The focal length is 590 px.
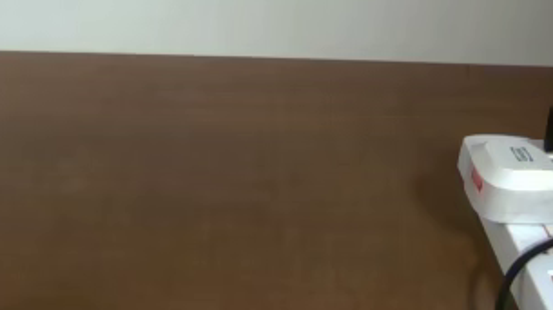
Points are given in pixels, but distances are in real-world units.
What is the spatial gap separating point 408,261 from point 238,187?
126 mm

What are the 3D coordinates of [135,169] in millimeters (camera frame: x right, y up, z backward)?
(-108, -11, -438)

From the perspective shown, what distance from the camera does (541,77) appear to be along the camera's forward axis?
0.613 metres

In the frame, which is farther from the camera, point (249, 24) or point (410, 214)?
point (249, 24)

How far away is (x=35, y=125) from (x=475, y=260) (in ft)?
1.167

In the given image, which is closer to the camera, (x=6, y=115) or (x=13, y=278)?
(x=13, y=278)

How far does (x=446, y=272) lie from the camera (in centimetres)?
36.5

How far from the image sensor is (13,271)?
339 mm

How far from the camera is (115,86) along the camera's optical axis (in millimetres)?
556

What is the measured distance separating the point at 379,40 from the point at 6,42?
1.326 feet

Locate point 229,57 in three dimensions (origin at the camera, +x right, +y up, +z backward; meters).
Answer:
(-0.052, 0.105, -0.628)

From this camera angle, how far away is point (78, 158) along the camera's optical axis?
446mm

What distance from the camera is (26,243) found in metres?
0.358

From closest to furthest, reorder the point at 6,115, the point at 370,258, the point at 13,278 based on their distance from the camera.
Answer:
1. the point at 13,278
2. the point at 370,258
3. the point at 6,115

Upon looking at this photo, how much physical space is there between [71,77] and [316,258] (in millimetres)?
339

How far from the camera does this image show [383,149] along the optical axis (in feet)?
1.579

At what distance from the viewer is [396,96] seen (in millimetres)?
562

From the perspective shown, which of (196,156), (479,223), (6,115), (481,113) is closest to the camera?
(479,223)

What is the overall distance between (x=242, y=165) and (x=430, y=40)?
0.910ft

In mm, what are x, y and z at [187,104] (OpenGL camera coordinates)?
(-82, 47, -533)

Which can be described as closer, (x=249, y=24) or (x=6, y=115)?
(x=6, y=115)

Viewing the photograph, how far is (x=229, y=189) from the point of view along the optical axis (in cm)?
42.3

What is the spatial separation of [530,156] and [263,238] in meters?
0.163
